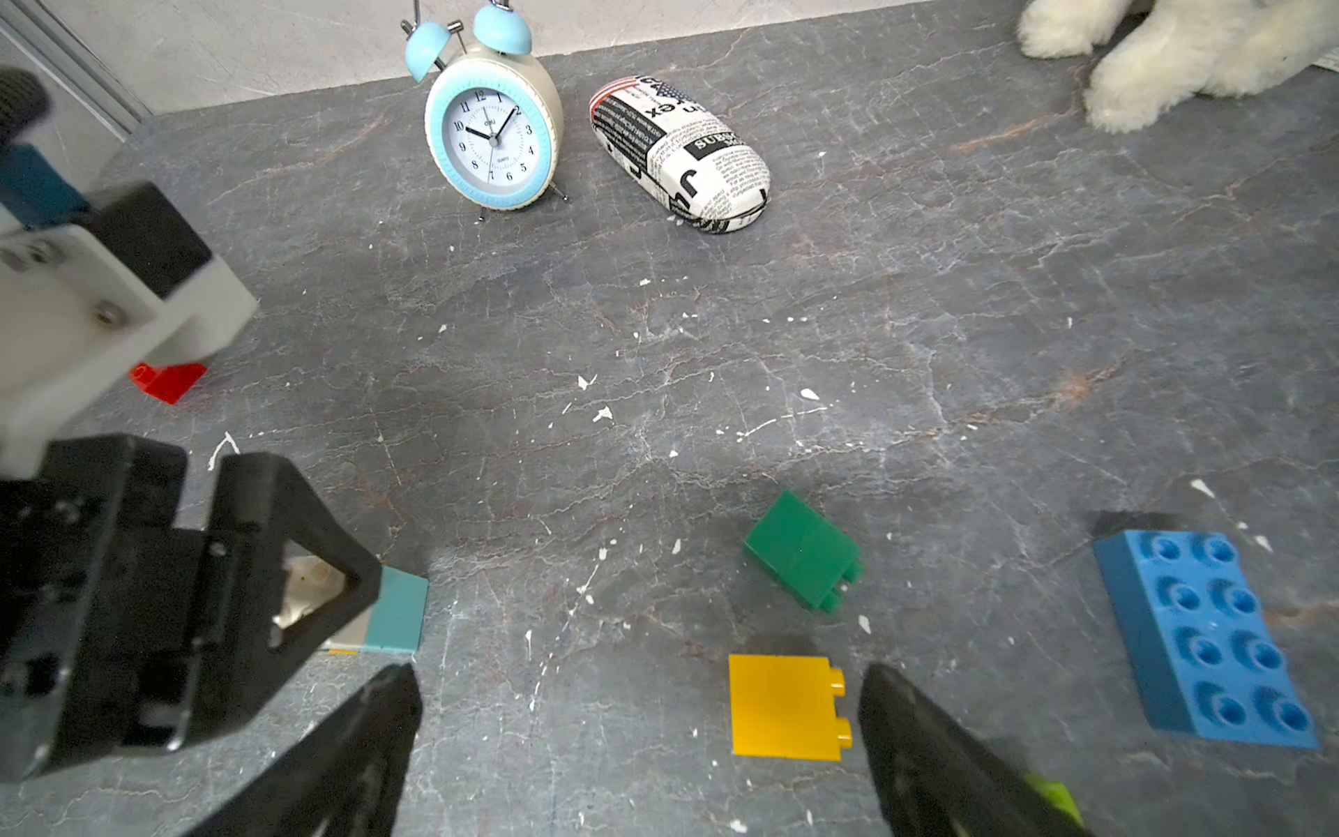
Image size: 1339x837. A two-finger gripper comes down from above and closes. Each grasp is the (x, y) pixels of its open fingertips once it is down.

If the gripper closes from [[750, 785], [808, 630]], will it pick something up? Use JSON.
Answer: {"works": true}

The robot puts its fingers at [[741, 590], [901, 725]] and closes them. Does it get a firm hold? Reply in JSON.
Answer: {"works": false, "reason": "slips"}

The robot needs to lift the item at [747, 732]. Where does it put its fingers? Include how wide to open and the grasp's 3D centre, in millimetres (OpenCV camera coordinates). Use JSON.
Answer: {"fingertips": [[779, 628], [794, 792]], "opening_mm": 53, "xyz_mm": [57, 107, 188]}

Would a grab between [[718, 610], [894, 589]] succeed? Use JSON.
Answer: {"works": false, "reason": "slips"}

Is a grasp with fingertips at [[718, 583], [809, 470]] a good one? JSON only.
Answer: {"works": true}

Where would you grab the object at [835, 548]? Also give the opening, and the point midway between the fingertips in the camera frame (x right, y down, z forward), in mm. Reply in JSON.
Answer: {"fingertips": [[762, 606], [838, 510]], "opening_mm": 54, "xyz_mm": [70, 58, 210]}

